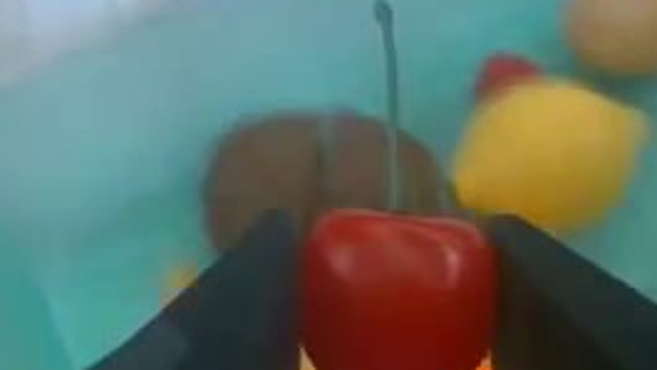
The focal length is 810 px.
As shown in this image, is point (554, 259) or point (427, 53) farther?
point (427, 53)

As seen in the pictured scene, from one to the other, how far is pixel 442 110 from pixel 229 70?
7.6cm

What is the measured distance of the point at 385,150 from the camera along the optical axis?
21.0 centimetres

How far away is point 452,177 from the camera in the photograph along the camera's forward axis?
224 millimetres

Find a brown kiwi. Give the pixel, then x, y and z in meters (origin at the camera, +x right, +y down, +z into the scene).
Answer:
(296, 170), at (-0.008, -0.004, 0.207)

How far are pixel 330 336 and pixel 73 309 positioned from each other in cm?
17.3

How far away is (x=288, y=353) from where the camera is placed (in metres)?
0.09

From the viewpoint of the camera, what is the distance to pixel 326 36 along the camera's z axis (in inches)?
11.11

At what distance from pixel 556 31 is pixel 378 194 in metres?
0.11

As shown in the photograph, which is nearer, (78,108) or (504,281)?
(504,281)

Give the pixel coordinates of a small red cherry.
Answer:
(395, 304)

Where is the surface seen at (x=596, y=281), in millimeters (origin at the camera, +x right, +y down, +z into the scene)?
(28, 10, 85)

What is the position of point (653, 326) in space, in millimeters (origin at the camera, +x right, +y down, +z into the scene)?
(30, 13, 75)

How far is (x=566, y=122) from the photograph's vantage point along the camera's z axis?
21.5 centimetres

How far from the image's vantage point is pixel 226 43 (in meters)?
0.28

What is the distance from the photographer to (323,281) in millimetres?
93

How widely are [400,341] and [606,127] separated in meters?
0.14

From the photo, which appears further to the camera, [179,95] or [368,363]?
[179,95]

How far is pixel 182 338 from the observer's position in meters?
0.07
